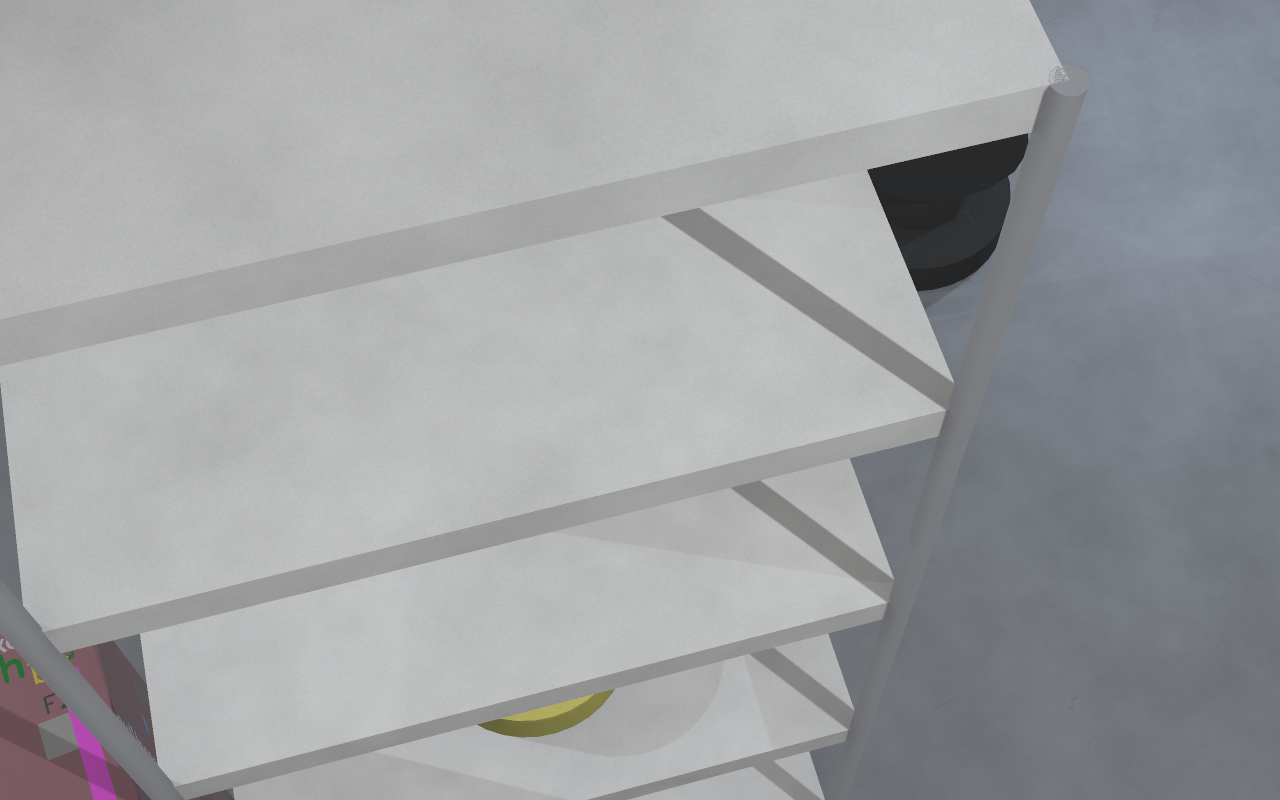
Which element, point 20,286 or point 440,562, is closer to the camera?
point 20,286

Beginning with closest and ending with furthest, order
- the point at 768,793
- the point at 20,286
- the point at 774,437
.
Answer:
the point at 20,286, the point at 774,437, the point at 768,793

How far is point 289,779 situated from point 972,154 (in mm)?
529

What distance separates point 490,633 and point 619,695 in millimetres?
166

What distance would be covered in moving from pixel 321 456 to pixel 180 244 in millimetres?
159

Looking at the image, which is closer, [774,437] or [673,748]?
[774,437]

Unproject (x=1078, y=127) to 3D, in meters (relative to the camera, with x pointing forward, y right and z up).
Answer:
(1.198, 0.304, 0.189)

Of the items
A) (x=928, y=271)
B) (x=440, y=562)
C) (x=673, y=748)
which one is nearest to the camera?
(x=440, y=562)

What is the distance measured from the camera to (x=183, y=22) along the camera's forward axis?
0.411m

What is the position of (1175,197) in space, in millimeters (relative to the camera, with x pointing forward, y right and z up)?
(1169, 362, 137)

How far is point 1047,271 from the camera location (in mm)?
1141

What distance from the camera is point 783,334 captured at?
1.807ft

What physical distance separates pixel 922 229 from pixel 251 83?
765 mm

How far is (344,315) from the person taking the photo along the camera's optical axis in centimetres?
55.5

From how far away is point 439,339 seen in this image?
1.807 ft

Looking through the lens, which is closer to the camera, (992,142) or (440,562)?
(440,562)

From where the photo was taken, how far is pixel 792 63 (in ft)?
1.324

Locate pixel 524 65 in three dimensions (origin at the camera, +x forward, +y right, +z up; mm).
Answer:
(404, -27, 78)

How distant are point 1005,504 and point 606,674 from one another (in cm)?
46.5

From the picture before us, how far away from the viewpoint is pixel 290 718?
653mm

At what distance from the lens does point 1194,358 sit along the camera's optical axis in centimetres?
110.8

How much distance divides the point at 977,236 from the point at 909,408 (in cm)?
60.1

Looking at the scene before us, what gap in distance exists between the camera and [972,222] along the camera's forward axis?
3.669ft
